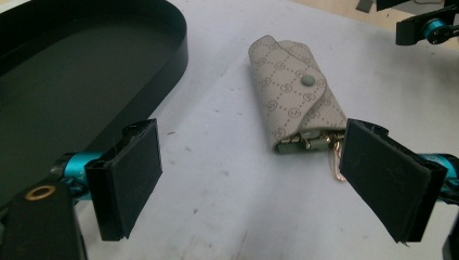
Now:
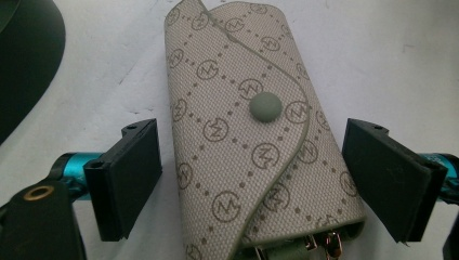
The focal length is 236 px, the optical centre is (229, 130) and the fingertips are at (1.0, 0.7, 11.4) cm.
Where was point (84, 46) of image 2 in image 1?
[198, 57]
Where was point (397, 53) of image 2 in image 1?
[371, 75]
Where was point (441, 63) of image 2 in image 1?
[395, 83]
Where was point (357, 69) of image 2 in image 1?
[349, 81]
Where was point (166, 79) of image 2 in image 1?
[248, 75]
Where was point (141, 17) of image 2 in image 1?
[227, 45]
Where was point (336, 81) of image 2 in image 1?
[337, 84]
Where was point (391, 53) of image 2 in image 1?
[367, 75]
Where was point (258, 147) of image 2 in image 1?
[306, 94]
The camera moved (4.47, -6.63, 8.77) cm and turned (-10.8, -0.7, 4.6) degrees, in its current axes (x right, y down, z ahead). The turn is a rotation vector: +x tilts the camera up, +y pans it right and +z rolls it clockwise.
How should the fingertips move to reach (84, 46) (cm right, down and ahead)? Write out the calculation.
Match in image 1: (198, 57)
Lens distortion: small
Corrected for the turn = (198, 57) rotated by (10.8, 0.7, -4.6) degrees = (190, 8)
Shift in x = 190 - 84 = 106 px
Pixels from centre = 190 - 229 = -39 px
Depth = (focal length × move right - pixels from centre × move ahead) / shift = (236 × 4.47 - (-39) × 8.77) / 106 = (1054.92 - (-342.03)) / 106 = 1396.95 / 106 = 13.2 cm
Right of the camera = (x - centre x) × depth / focal length = (84 - 229) × 13.2 / 236 = -8.1 cm
Down from the camera = (y - centre y) × depth / focal length = (46 - 130) × 13.2 / 236 = -4.7 cm
Offset = (right, down, depth) - fingertips = (-8.1, -4.7, 13.2) - (1.0, 0.7, 11.4) = (-9.1, -5.4, 1.8) cm
If I closed now, would that point be between the fingertips? no
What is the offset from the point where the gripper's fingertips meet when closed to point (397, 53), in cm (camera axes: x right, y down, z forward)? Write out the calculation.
Match in image 1: (371, 75)
Lens distortion: small
Corrected for the turn = (371, 75) rotated by (10.8, 0.7, -4.6) degrees = (378, 12)
Shift in y = 12 - 53 = -41 px
Pixels from centre = 12 - 130 = -118 px
Depth = (focal length × move down - pixels from centre × move ahead) / shift = (236 × (-6.63) - (-118) × 8.77) / (-41) = (-1564.68 - (-1034.86)) / (-41) = -529.82 / (-41) = 12.9 cm
Right of the camera = (x - centre x) × depth / focal length = (397 - 229) × 12.9 / 236 = 9.2 cm
Down from the camera = (y - centre y) × depth / focal length = (53 - 130) × 12.9 / 236 = -4.2 cm
Offset = (right, down, depth) - fingertips = (9.2, -4.2, 12.9) - (1.0, 0.7, 11.4) = (8.2, -4.9, 1.5) cm
If I closed now, would that point be between the fingertips? no
